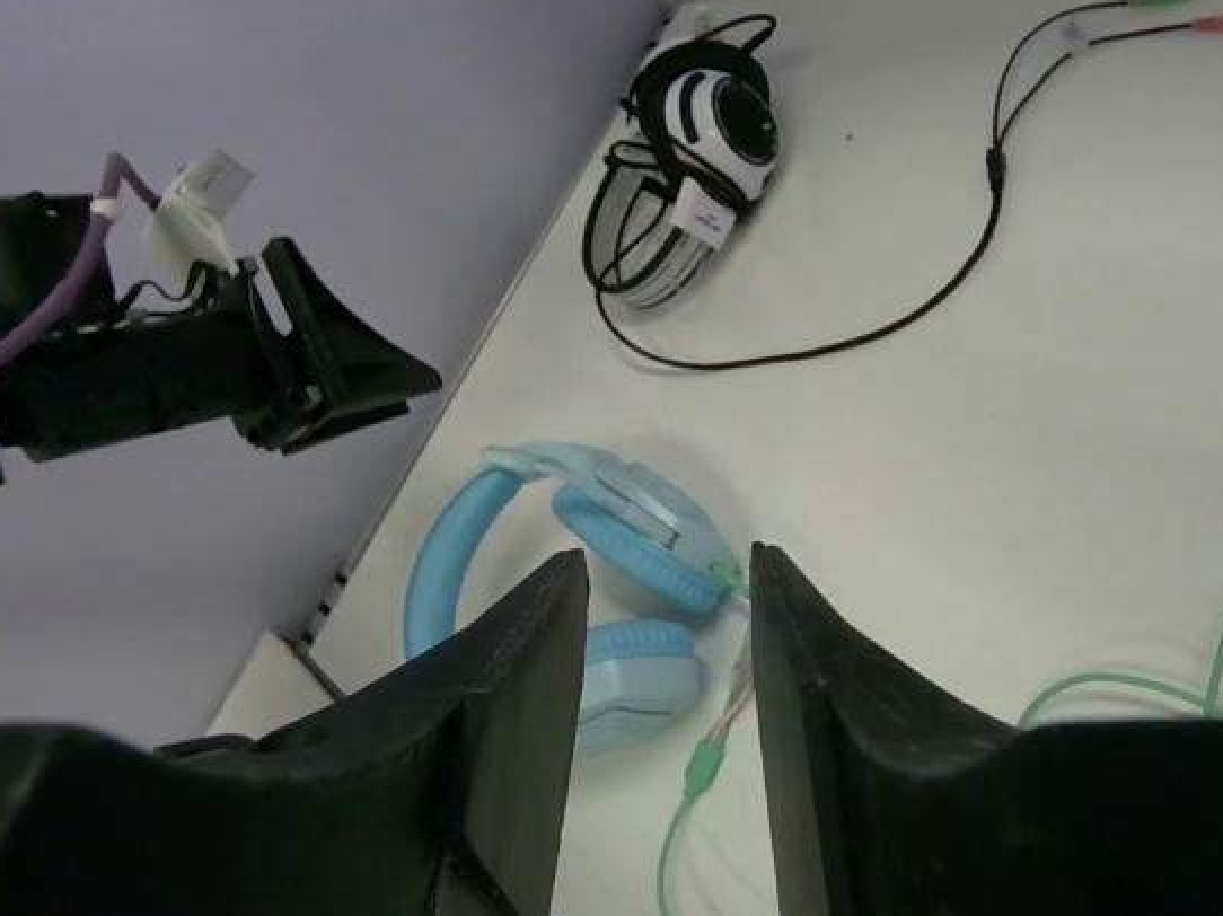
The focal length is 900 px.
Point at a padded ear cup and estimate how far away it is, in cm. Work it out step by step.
Position in the image: (691, 589)
Edges: (554, 499), (716, 607)
Apparent size = sqrt((716 - 554)^2 + (607 - 499)^2) = 195 px
Actual size ≈ 10.8 cm
Depth = focal length * actual size / apparent size = 900 * 10.8 / 195 = 49.8 cm
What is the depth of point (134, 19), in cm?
64.0
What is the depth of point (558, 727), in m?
0.115
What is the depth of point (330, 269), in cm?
77.1
